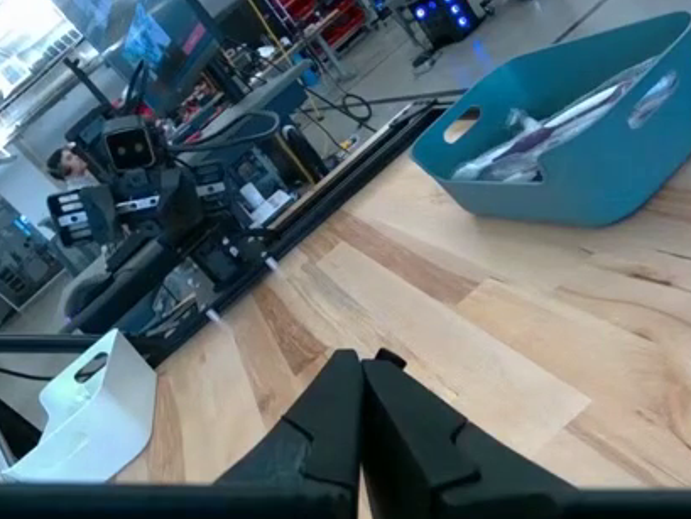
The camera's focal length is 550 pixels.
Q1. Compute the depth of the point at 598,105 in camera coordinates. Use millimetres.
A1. About 378 mm from the camera.

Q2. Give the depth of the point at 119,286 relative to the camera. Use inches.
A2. It's about 42 in away.

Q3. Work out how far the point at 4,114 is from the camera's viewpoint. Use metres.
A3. I'd estimate 3.87 m.

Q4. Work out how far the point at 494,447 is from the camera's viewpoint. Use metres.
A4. The point at 494,447 sits about 0.07 m away.

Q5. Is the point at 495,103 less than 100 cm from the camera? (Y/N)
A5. Y

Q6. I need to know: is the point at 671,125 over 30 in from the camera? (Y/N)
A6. N

